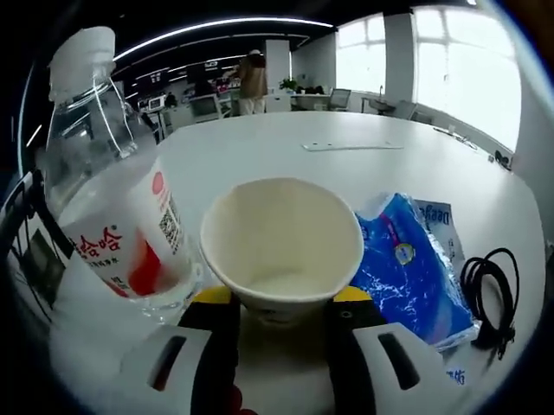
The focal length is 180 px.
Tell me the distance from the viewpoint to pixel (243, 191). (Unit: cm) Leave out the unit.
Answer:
9.4
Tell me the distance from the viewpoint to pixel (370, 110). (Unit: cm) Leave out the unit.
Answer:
258.8
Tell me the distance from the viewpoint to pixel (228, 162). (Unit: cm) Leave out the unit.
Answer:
32.5
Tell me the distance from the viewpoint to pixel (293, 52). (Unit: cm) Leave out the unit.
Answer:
481.2
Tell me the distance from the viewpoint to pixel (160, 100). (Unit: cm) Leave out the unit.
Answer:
224.7
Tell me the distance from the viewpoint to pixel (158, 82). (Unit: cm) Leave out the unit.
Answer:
202.7
